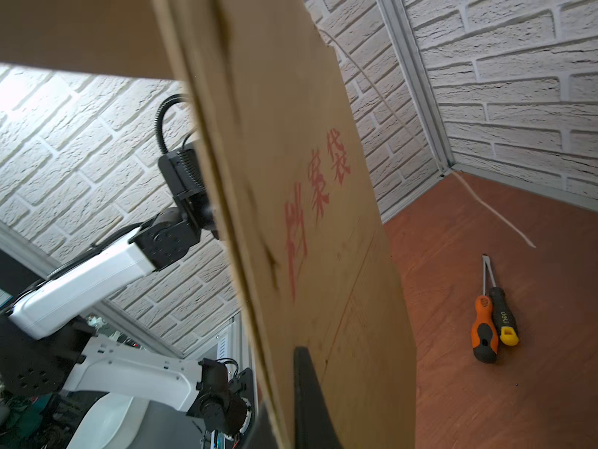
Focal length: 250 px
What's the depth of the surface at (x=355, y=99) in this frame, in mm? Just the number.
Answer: 634
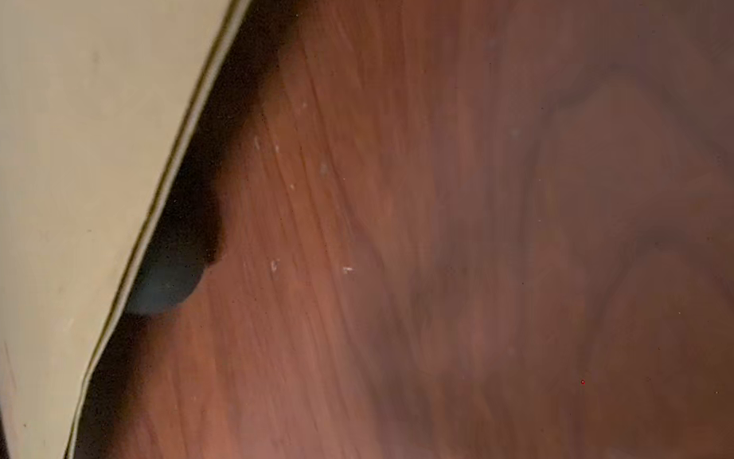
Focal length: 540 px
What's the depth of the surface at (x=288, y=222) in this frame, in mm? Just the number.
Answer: 130
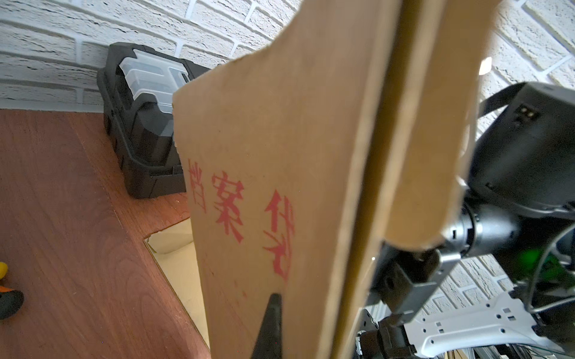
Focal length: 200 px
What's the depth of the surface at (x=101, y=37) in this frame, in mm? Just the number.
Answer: 372
